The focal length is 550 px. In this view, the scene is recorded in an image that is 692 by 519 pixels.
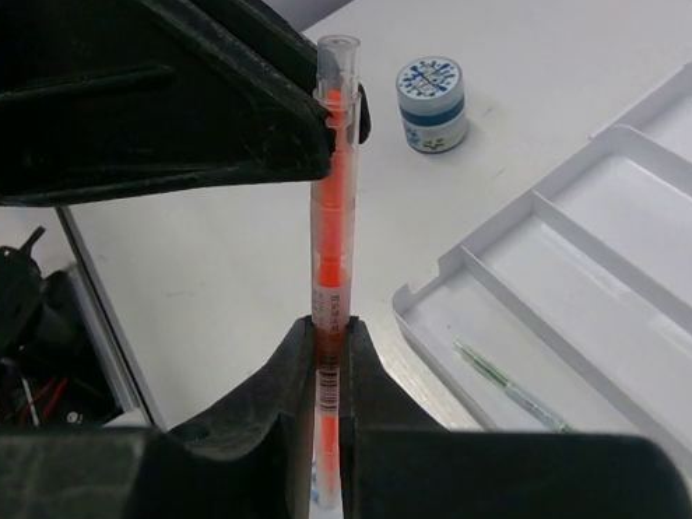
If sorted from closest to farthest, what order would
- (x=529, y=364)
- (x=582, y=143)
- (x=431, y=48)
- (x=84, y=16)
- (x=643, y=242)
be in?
(x=84, y=16) → (x=529, y=364) → (x=643, y=242) → (x=582, y=143) → (x=431, y=48)

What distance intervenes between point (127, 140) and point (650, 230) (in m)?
0.445

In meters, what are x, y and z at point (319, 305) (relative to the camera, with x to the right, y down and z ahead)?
(-0.007, 0.011, 0.135)

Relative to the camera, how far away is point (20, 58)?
0.122m

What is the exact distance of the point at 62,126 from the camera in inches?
4.98

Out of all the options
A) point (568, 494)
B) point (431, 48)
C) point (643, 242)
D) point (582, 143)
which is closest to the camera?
point (568, 494)

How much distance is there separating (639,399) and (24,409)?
520 millimetres

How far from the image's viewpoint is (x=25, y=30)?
118 mm

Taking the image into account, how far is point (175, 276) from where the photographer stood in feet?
1.826

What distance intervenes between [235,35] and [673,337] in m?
0.400

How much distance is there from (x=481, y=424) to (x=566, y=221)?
0.598 ft

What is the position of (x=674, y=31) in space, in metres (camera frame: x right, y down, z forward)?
(0.345, -0.239, 0.567)

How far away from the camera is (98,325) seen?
0.537m

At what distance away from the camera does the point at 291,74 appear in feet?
0.389

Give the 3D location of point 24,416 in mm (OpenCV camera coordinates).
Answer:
(-294, 143, 499)

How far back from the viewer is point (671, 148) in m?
0.486

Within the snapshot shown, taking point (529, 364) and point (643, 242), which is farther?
point (643, 242)

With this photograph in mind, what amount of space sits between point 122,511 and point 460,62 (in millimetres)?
656

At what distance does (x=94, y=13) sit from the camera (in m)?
0.109

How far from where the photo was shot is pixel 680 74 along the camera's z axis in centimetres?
49.1

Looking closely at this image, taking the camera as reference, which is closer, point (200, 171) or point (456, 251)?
point (200, 171)

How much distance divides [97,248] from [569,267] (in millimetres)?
487

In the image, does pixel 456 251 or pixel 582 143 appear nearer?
pixel 456 251
